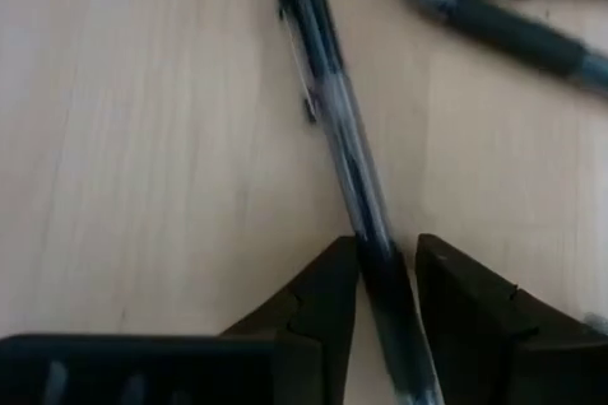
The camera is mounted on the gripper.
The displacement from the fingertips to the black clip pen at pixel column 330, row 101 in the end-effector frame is 12 millimeters to the left, 40 millimeters up and 0 millimeters back.
